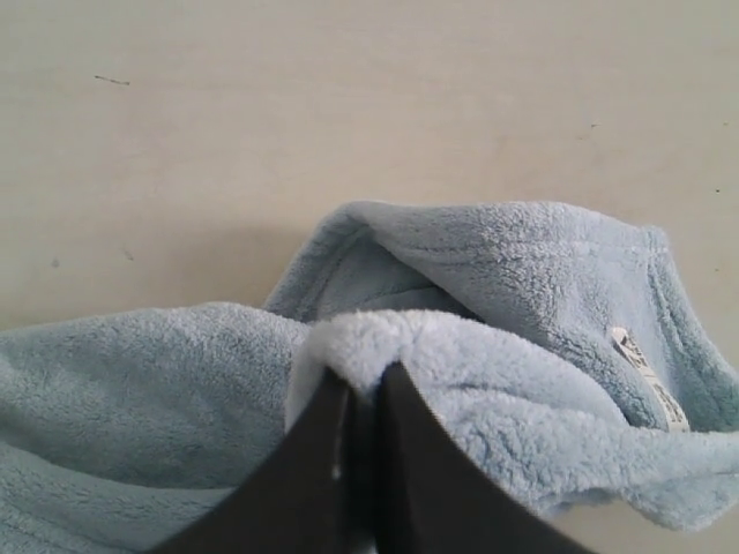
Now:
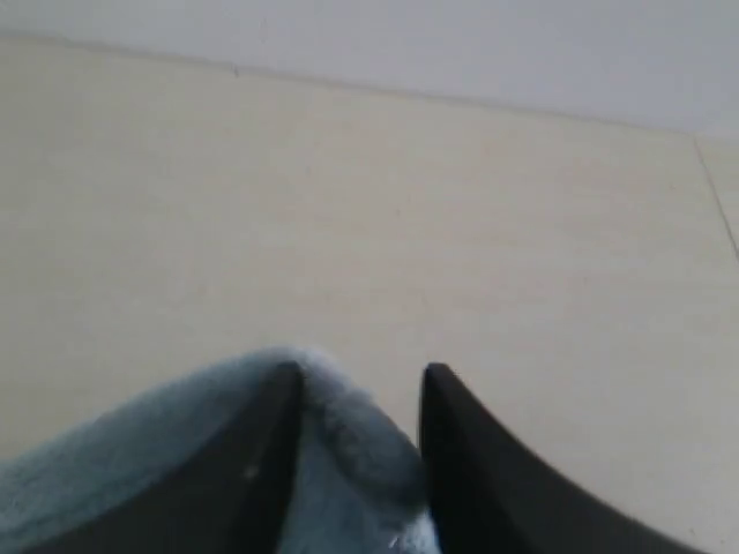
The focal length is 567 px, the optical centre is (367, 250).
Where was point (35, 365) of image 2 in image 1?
[162, 50]
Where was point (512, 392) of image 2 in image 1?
[546, 48]
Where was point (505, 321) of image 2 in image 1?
out of view
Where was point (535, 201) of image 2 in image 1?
out of view
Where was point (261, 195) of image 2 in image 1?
out of view
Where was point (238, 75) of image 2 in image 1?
out of view
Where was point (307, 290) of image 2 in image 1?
out of view
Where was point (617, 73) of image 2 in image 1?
out of view
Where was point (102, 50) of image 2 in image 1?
out of view
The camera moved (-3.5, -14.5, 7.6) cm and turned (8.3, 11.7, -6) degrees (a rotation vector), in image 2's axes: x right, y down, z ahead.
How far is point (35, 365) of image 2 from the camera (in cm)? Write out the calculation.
In image 1: (162, 50)
Lens distortion: small
With the camera's turn undone = (162, 50) rotated by (-8.3, -11.7, 6) degrees = (52, 97)
Disparity in y = 97 - 365 = -268 px
Pixels from centre = 97 - 250 = -153 px
Depth = (focal length * move down - pixels from centre * move ahead) / disparity = (567 * (-14.5) - (-153) * 7.6) / (-268) = (-8221.5 - (-1162.8)) / (-268) = -7058.7 / (-268) = 26.3 cm
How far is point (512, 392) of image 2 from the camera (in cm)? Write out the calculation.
In image 1: (546, 48)
Lens distortion: small
With the camera's turn undone = (546, 48) rotated by (-8.3, -11.7, 6) degrees = (435, 155)
Disparity in y = 155 - 392 = -237 px
Pixels from centre = 155 - 250 = -95 px
Depth = (focal length * move down - pixels from centre * move ahead) / disparity = (567 * (-14.5) - (-95) * 7.6) / (-237) = (-8221.5 - (-722)) / (-237) = -7499.5 / (-237) = 31.6 cm
